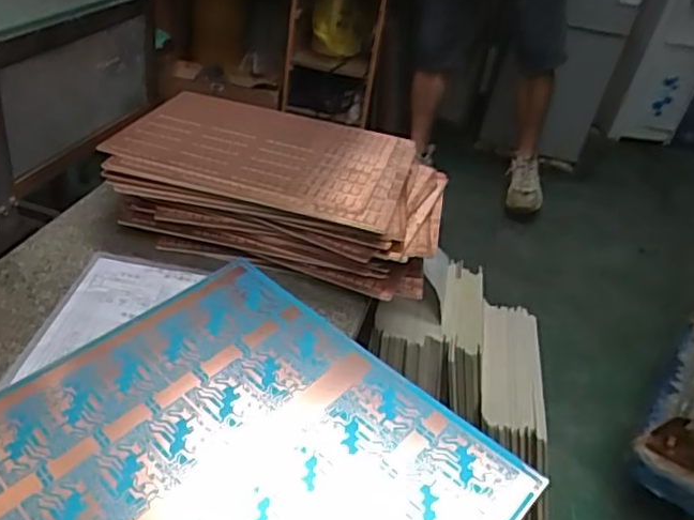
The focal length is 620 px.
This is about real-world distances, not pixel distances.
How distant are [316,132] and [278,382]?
0.411 metres

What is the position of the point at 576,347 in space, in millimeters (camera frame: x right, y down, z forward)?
(543, 211, 1582)

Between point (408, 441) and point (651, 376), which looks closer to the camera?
point (408, 441)

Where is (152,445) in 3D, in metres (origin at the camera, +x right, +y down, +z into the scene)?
(-0.163, 0.156, 0.500)

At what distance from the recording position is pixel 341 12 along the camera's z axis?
212.1cm

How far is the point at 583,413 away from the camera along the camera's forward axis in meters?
1.404

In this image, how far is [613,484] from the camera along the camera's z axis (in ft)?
4.133

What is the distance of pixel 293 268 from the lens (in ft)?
2.436

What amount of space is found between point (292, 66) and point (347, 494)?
1867 millimetres

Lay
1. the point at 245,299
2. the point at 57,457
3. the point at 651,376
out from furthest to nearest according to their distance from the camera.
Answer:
the point at 651,376 → the point at 245,299 → the point at 57,457

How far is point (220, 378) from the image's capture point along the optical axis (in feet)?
1.832

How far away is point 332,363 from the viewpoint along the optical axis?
59.3 cm

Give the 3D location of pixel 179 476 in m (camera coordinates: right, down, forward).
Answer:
(-0.136, 0.176, 0.485)

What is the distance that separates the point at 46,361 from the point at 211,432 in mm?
175

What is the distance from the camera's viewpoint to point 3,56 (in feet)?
2.223

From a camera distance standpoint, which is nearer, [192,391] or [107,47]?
[192,391]

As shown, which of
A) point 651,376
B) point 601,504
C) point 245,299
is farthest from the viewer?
point 651,376

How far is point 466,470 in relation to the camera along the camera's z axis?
1.723 feet

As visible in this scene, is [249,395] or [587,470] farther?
[587,470]

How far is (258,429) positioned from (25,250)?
0.378 m

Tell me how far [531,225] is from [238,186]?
160.8cm

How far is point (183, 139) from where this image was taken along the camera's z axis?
0.788 metres

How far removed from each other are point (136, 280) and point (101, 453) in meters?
0.245
